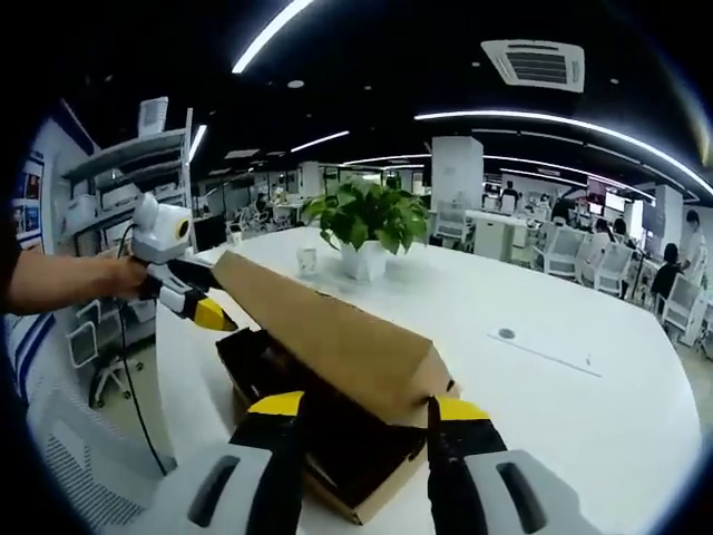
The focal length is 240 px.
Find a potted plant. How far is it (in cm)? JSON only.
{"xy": [374, 220], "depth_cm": 62.8}
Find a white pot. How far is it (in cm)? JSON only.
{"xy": [364, 264], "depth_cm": 70.6}
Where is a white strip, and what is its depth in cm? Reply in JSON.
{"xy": [466, 114], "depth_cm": 292.3}
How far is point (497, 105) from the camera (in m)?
2.487
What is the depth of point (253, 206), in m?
5.521
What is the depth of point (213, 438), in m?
0.219
